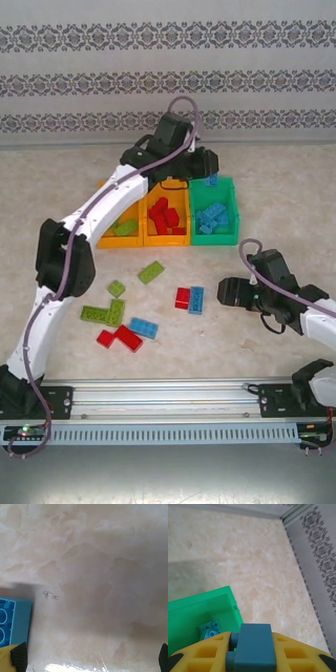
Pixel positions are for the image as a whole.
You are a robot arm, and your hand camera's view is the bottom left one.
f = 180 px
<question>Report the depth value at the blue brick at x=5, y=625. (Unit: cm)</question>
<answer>around 15.7 centimetres</answer>
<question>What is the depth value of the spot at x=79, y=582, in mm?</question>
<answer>around 149 millimetres</answer>
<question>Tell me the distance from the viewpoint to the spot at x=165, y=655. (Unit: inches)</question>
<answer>around 3.4 inches</answer>
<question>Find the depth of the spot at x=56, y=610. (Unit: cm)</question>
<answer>around 15.6 centimetres</answer>
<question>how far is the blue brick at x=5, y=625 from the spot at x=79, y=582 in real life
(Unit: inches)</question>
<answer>around 2.9 inches</answer>
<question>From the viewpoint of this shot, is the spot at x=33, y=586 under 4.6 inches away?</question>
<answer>no</answer>
